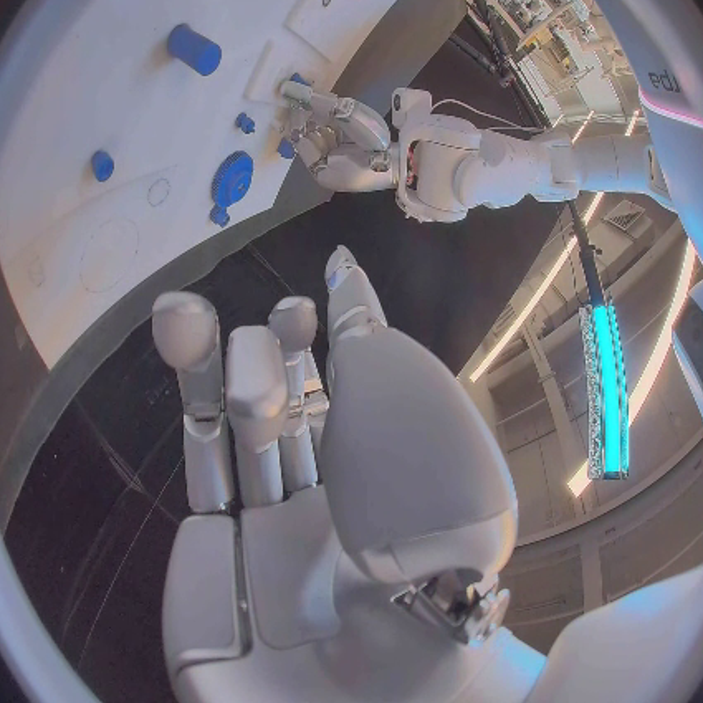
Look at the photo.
- larger camera distance the spot at <394, 293> or the spot at <549, 323>: The spot at <549, 323>.
- range to the spot at <204, 239>: 0.248 m.
- camera range to the spot at <275, 187>: 0.338 m.
- shallower of the spot at <270, 212> and the spot at <470, 290>: The spot at <270, 212>.
- the spot at <468, 263> z-depth: 1.087 m.
- 3D dist the spot at <549, 323> to the spot at <275, 187>: 3.349 m.
- the spot at <468, 263> distance from the spot at <394, 293>: 0.445 m.
